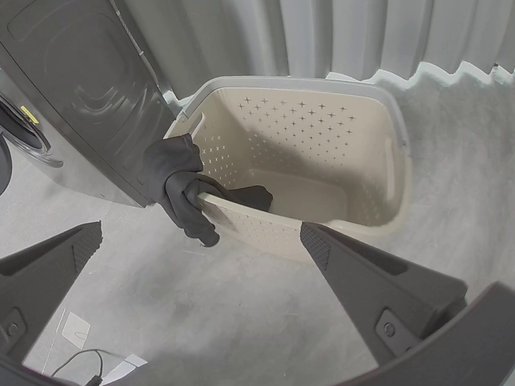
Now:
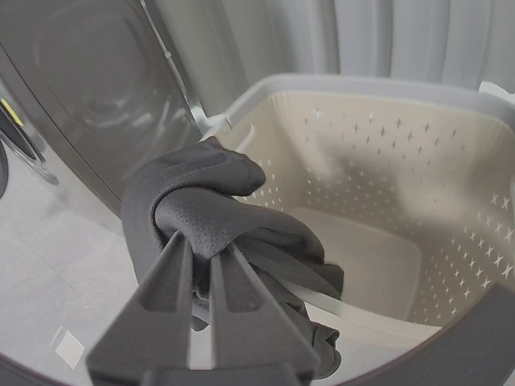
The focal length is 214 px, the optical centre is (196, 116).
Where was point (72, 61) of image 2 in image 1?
[71, 71]
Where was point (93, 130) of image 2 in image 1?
[91, 121]
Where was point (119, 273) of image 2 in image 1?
[117, 231]
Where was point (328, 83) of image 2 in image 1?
[254, 81]
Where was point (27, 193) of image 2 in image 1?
[23, 181]
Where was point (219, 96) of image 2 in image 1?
[187, 80]
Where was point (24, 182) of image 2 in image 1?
[21, 171]
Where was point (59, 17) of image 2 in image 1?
[56, 38]
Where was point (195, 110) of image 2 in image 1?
[166, 94]
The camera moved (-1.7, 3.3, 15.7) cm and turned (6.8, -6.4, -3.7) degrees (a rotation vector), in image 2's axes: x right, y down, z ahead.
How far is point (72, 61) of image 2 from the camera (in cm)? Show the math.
Same point in image 1: (71, 71)
Lens distortion: too large to triangulate
Depth: about 34.9 cm
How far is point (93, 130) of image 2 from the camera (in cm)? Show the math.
Same point in image 1: (91, 121)
Lens distortion: too large to triangulate
Depth: about 38.1 cm
